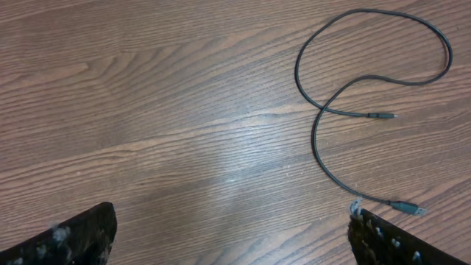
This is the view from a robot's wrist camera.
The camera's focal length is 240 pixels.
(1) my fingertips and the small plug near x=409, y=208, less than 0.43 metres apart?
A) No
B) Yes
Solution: B
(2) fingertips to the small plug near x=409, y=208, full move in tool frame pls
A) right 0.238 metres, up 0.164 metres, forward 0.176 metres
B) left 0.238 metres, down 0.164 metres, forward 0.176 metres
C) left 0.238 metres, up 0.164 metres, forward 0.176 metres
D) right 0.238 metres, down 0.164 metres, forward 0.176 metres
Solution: D
